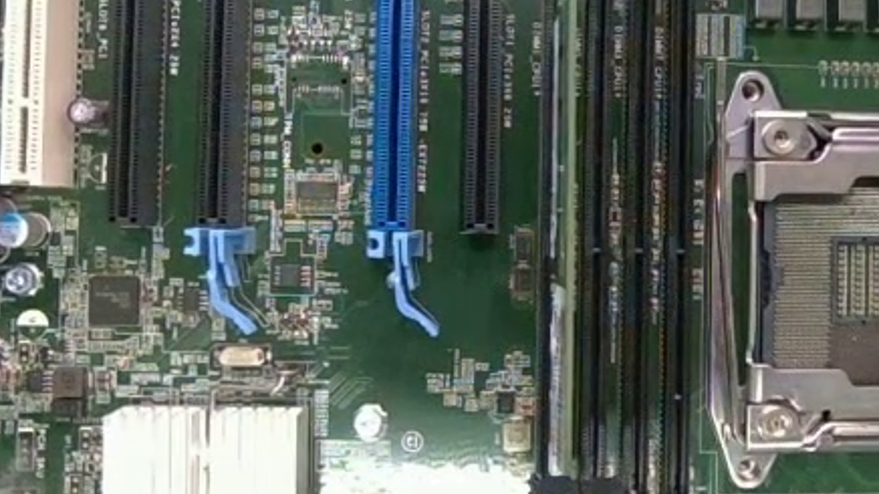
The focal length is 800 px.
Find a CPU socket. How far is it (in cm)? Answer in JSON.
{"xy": [861, 289], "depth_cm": 19.7}
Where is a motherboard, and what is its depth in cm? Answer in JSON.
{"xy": [432, 111], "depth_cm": 19.4}
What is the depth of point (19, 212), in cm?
18.4
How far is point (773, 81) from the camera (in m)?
0.199
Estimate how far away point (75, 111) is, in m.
0.179
